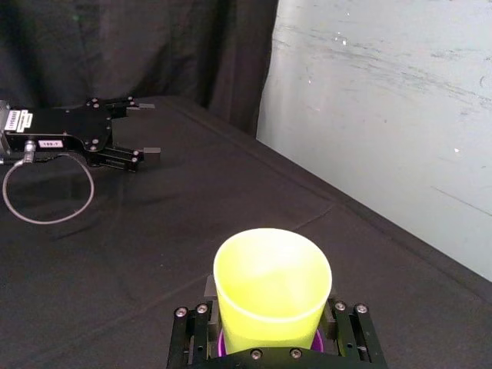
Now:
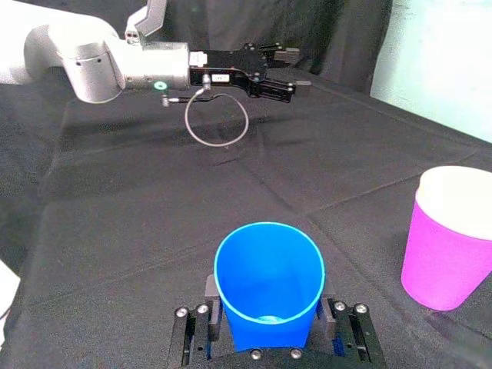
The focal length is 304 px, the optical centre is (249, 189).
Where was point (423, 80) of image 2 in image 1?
[306, 114]
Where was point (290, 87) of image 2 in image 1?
[134, 156]
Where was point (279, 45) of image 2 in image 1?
[132, 100]
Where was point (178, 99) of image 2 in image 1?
[3, 161]
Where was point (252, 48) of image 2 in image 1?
[96, 104]
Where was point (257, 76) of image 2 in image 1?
[94, 144]
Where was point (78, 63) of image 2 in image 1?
out of view
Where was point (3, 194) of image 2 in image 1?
out of view
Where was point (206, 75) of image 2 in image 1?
[29, 142]
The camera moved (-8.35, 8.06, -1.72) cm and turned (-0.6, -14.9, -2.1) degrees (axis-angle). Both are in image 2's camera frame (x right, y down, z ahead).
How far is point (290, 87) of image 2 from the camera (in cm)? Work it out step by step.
In image 1: (134, 156)
Lens distortion: small
Without the rotation = (134, 156) rotated by (0.6, 14.9, 2.1) degrees = (219, 152)
Shift in x = 219 − 290 = -71 px
Pixels from centre = 219 − 249 = -30 px
Depth = (focal length × move right − pixels from centre × move ahead) ÷ shift = (304 × (-8.35) − (-30) × (-1.72)) ÷ (-71) = (-2538.4 − 51.6) ÷ (-71) = -2590 ÷ (-71) = 36.5 cm
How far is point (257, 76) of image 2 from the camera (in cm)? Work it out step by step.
In image 1: (94, 144)
Lens distortion: small
Without the rotation = (94, 144) rotated by (0.6, 14.9, 2.1) degrees = (185, 141)
Shift in x = 185 − 257 = -72 px
Pixels from centre = 185 − 249 = -64 px
Depth = (focal length × move right − pixels from centre × move ahead) ÷ shift = (304 × (-8.35) − (-64) × (-1.72)) ÷ (-72) = (-2538.4 − 110.08) ÷ (-72) = -2648.48 ÷ (-72) = 36.8 cm
